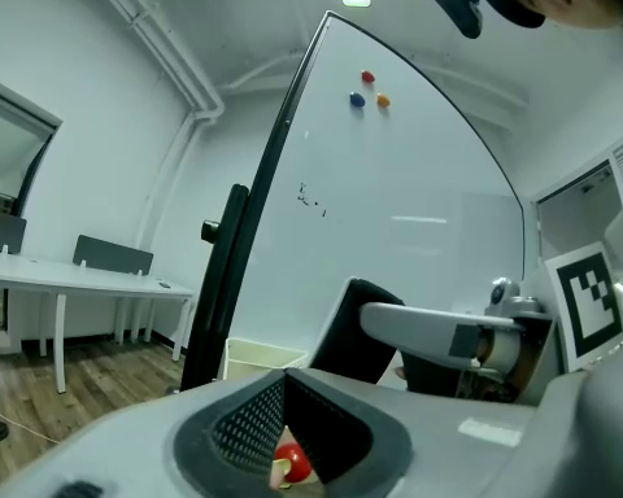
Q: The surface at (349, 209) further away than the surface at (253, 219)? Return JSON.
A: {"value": true}
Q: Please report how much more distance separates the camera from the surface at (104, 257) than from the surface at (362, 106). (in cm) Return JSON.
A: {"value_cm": 82.1}
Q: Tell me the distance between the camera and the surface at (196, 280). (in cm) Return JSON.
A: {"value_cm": 177.9}
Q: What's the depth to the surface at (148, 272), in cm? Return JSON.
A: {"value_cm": 168.1}
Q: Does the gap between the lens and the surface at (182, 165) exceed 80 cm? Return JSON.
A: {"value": true}
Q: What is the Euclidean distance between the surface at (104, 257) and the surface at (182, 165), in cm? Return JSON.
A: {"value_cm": 138.7}
